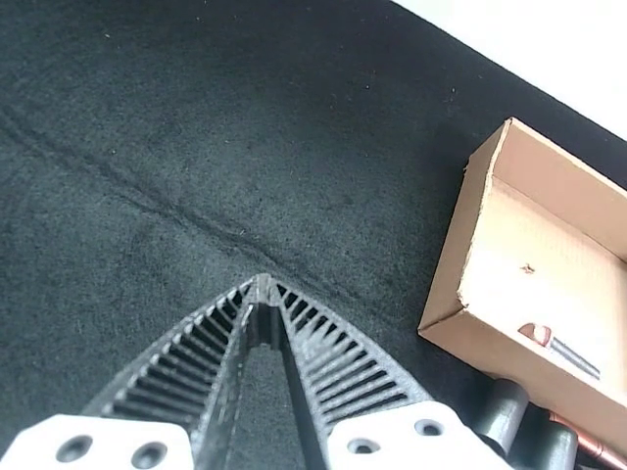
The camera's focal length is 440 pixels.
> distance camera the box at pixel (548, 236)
Maybe 296 millimeters.
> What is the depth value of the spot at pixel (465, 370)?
About 224 millimeters from the camera.
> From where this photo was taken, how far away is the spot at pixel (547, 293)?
Roughly 269 millimeters from the viewpoint.
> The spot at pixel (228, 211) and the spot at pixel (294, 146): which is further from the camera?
The spot at pixel (294, 146), it's more distant.
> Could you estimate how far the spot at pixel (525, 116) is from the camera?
Estimated at 373 millimeters.
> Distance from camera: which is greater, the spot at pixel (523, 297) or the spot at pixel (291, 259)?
The spot at pixel (523, 297) sits farther back.
